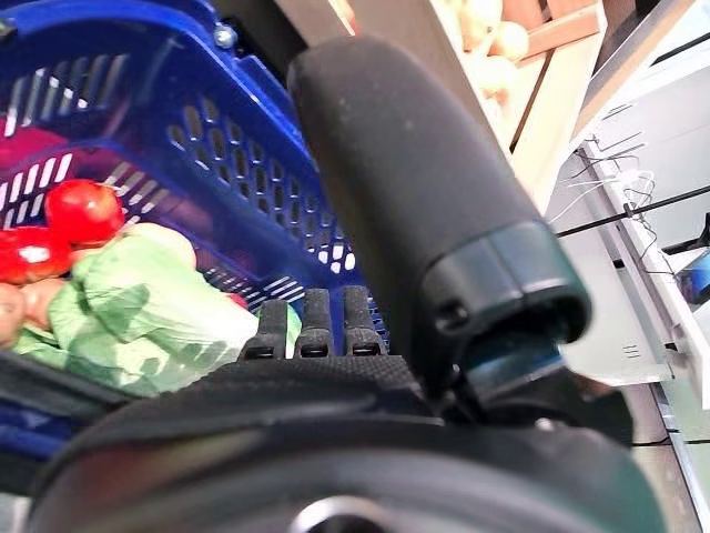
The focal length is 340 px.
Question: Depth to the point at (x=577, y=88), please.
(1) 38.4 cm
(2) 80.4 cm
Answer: 1

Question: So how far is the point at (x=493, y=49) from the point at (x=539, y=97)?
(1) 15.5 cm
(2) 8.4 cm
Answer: 2

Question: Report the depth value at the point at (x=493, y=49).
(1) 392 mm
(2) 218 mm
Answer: 1

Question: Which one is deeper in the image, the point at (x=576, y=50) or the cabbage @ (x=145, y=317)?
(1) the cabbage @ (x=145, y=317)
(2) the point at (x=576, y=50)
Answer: 2

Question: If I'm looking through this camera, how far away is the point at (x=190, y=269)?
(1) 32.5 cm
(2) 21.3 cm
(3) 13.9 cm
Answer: 1

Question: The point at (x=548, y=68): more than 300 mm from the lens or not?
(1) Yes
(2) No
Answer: 1

